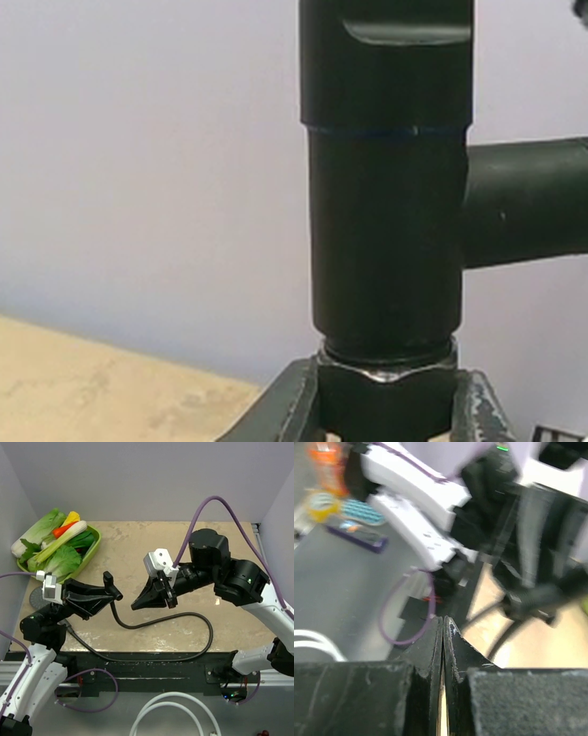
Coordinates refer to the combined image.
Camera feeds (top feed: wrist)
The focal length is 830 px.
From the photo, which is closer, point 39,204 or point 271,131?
point 271,131

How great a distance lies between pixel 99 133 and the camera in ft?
3.151

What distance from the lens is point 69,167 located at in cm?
98.4

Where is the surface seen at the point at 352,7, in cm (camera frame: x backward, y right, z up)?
(-11.7, 0.8, 3.0)

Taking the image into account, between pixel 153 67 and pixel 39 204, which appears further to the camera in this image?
pixel 39 204

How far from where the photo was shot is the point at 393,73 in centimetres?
11.7

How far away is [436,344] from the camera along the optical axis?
0.424ft

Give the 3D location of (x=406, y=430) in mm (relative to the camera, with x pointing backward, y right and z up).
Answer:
(-128, 18, -33)

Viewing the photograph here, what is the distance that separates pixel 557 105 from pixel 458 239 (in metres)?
0.704

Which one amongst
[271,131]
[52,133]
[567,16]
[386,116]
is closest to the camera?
[386,116]

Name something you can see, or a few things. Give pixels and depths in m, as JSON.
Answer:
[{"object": "small black T-shaped fitting", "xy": [391, 157], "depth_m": 0.120}]

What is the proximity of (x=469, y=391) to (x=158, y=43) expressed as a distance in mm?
829

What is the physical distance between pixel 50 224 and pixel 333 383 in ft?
3.034

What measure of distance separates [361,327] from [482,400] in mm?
22

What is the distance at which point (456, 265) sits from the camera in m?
0.129

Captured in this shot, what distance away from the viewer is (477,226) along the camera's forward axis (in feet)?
0.419

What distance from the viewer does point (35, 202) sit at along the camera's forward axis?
1.011m

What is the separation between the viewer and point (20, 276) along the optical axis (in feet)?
3.425
